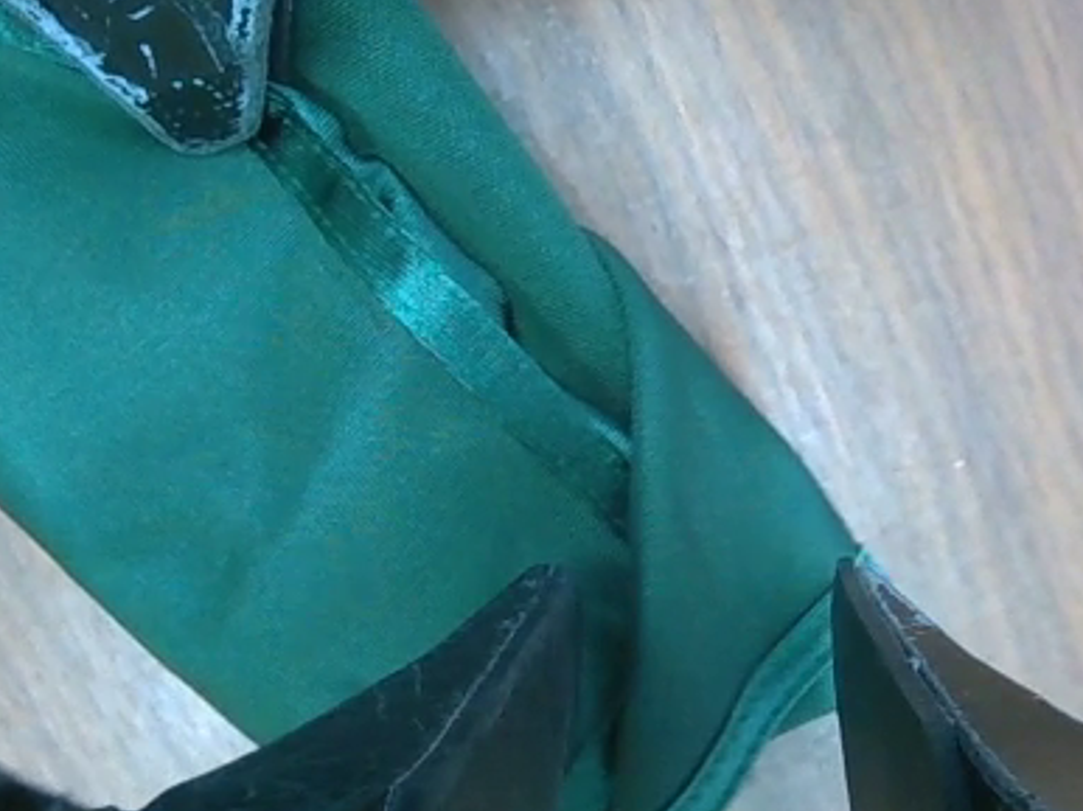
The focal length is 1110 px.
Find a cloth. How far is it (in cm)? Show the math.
Pixel: (304, 383)
Edges: (59, 564), (489, 109)
Apparent size = sqrt((489 - 59)^2 + (564 - 109)^2) = 626 px
True size: about 8.6 cm
Depth = focal length * true size / apparent size = 1110 * 8.6 / 626 = 15.2 cm
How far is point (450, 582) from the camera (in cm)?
15.7
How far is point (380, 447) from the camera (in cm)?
15.2
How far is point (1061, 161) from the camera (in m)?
0.18
